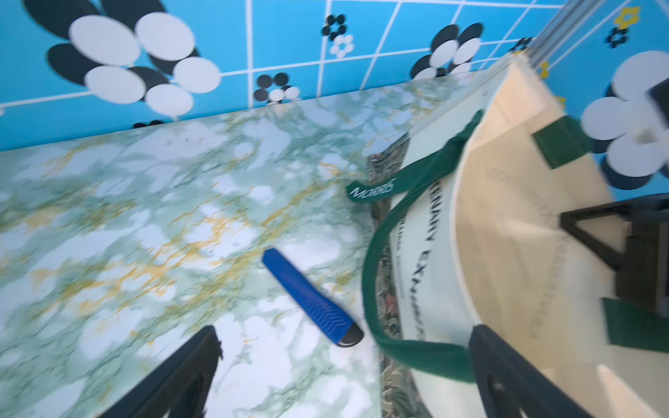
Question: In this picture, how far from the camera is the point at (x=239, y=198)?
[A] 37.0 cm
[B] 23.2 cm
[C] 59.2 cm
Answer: [A] 37.0 cm

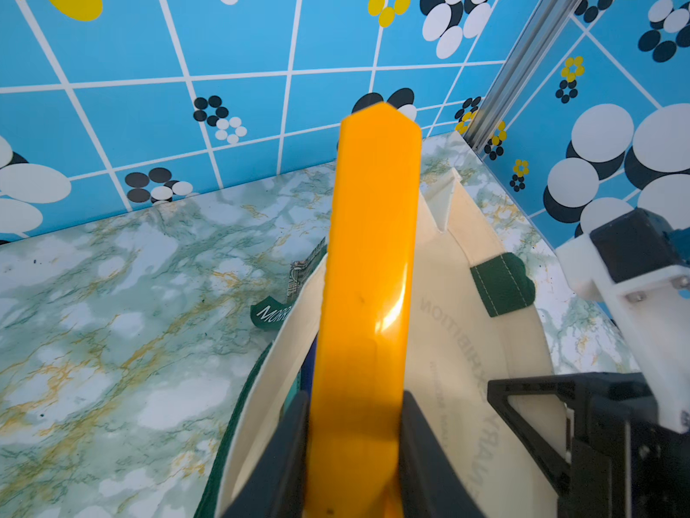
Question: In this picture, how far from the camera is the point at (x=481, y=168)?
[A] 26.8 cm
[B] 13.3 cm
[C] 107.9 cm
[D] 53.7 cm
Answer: [D] 53.7 cm

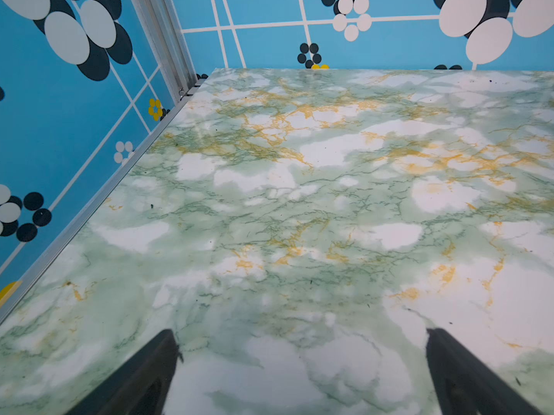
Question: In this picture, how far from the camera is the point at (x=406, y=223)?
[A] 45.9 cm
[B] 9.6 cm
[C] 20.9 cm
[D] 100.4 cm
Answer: [C] 20.9 cm

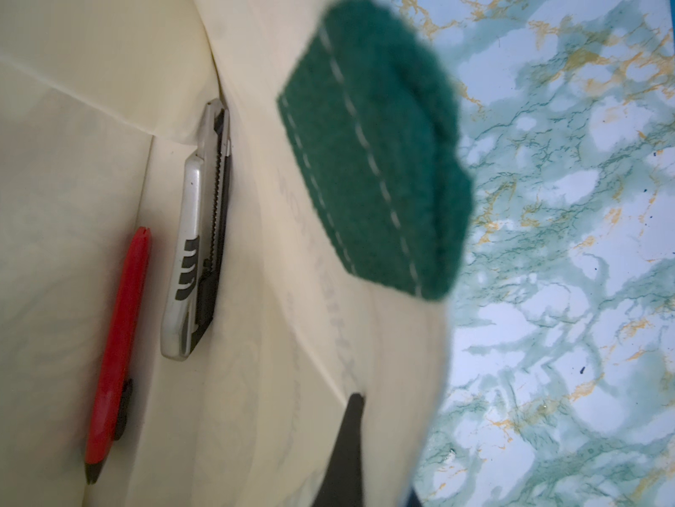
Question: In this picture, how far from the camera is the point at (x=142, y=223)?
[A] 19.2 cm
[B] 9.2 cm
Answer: [A] 19.2 cm

